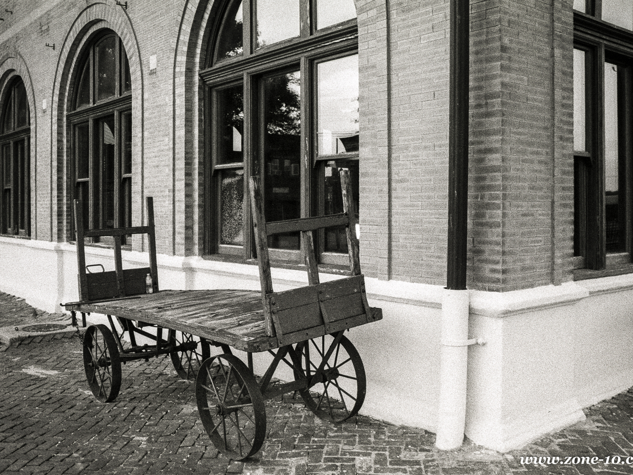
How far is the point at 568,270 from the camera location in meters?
5.26

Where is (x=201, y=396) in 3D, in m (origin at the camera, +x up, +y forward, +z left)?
(-1.21, 4.75, 0.88)

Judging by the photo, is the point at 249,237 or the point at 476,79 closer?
the point at 476,79

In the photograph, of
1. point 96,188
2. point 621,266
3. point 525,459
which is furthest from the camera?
point 96,188

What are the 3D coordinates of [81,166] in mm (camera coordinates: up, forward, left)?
(1281, 11328, 4270)

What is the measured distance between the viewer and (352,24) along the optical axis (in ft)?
19.0

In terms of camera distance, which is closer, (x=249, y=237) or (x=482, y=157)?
(x=482, y=157)

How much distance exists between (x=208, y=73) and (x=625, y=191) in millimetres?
4999

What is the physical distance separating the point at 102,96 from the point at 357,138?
20.2 feet

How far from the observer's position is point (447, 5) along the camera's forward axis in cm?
486

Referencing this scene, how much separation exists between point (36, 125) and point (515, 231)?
416 inches

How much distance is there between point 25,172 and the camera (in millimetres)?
13922

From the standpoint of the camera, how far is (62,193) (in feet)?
37.6

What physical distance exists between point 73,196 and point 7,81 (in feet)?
16.4

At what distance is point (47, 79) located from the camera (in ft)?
38.7

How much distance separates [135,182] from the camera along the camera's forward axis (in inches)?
353

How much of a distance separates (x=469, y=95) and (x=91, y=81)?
7.96m

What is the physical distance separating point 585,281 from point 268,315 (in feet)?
10.4

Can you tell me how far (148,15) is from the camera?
8.58 m

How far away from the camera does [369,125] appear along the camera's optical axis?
5.45m

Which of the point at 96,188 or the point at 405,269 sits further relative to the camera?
the point at 96,188

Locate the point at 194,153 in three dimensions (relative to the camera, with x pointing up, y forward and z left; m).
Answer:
(1.07, 7.93, 1.55)

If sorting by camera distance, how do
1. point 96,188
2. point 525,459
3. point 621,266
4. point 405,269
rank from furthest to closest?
point 96,188, point 621,266, point 405,269, point 525,459
